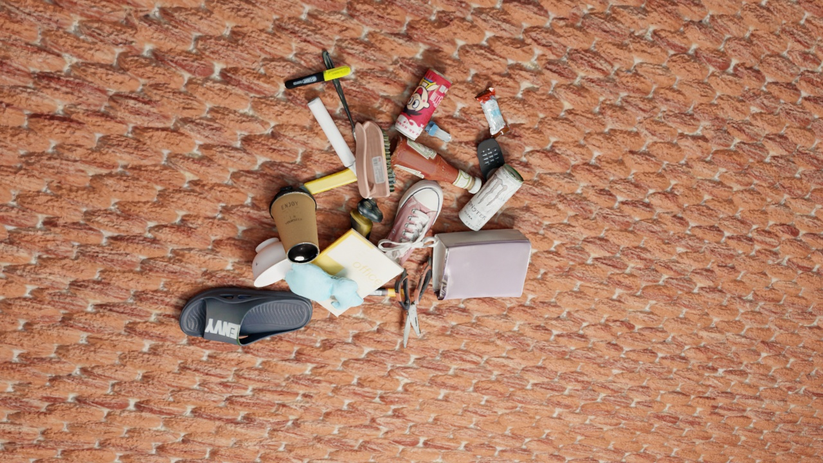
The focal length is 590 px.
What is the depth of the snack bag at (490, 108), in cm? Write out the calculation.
Edges: (483, 90), (502, 134)
Physical size across the line of sight ≈ 9.7 cm
Apparent size = √((502 - 483)² + (134 - 90)²) = 48 px
Distance from the camera = focal length × physical size / apparent size = 590 × 9.7 / 48 = 119.2 cm
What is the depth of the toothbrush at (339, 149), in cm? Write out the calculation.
Edges: (317, 97), (313, 194)
Physical size across the line of sight ≈ 18.7 cm
Apparent size = √((317 - 313)² + (194 - 97)²) = 97 px
Distance from the camera = focal length × physical size / apparent size = 590 × 18.7 / 97 = 113.7 cm
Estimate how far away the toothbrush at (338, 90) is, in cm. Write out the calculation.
Edges: (323, 50), (353, 128)
Physical size across the line of sight ≈ 15.8 cm
Apparent size = √((353 - 323)² + (128 - 50)²) = 84 px
Distance from the camera = focal length × physical size / apparent size = 590 × 15.8 / 84 = 111.0 cm
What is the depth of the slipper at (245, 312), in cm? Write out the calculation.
Edges: (181, 311), (308, 322)
Physical size across the line of sight ≈ 26.0 cm
Apparent size = √((308 - 181)² + (322 - 311)²) = 127 px
Distance from the camera = focal length × physical size / apparent size = 590 × 26.0 / 127 = 120.8 cm
